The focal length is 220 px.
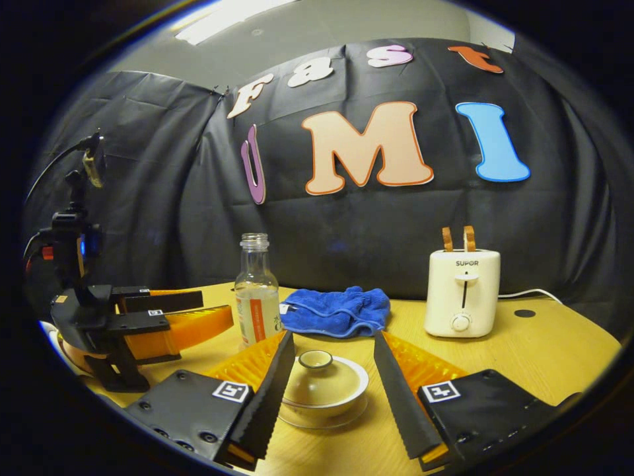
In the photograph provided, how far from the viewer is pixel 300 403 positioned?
0.375ft

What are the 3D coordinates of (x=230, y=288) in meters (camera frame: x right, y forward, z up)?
(-0.335, 0.744, -0.214)

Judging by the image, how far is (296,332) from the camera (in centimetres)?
37.6

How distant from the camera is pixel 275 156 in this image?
2.472 feet

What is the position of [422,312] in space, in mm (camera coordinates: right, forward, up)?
(267, 467, -217)

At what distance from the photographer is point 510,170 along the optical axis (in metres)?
0.375

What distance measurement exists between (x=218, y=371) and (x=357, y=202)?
603mm

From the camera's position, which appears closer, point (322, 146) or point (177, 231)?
point (322, 146)

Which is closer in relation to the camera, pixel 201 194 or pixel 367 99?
pixel 367 99

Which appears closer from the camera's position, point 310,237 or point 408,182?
point 408,182

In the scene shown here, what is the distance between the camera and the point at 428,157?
0.509m

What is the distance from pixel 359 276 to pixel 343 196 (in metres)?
0.287

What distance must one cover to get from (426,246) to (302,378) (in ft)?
1.698

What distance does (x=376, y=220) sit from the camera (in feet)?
1.963

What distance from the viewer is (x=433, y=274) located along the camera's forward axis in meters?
0.328

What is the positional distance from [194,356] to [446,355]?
407 millimetres

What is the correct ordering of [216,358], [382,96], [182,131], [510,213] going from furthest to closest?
[182,131] > [382,96] > [510,213] > [216,358]

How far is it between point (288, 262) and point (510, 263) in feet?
2.357

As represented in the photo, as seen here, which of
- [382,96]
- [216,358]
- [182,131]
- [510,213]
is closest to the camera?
[216,358]

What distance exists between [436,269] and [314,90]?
869mm

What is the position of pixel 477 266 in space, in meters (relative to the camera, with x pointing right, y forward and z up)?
(0.251, 0.262, -0.049)

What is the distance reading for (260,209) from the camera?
79.7 centimetres

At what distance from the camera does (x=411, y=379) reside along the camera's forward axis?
73 millimetres
